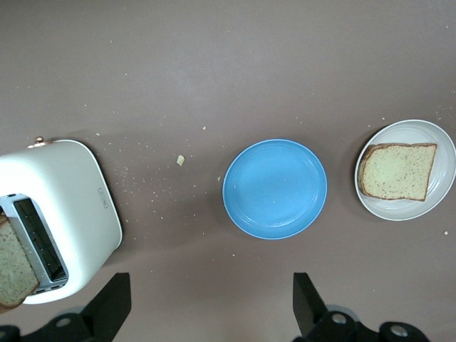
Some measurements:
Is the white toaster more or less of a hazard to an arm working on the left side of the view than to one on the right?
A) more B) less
A
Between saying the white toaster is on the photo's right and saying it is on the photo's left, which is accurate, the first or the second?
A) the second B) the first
A
